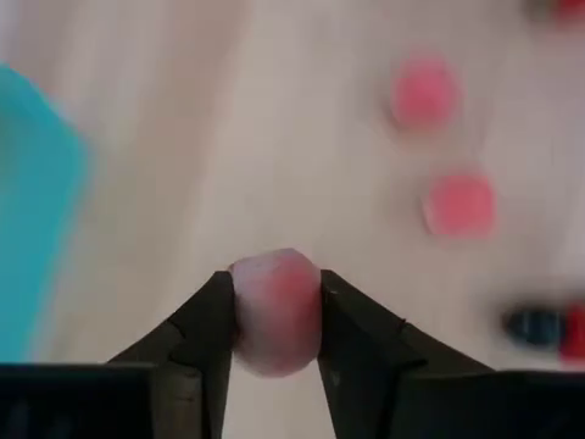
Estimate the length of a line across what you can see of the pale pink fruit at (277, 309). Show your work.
True size ≈ 3.0 cm
Edges: (273, 251), (282, 377)
Apparent size = √((282 − 273)² + (377 − 251)²) = 126 px
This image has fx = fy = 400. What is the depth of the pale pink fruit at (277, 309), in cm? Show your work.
Depth = focal length × true size / apparent size = 400 × 3.0 / 126 = 9.5 cm
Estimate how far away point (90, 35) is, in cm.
22.7
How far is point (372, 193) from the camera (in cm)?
20.7
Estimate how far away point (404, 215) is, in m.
0.20
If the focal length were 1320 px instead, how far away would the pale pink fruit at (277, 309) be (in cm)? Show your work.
Depth = focal length × true size / apparent size = 1320 × 3.0 / 126 = 31.4 cm
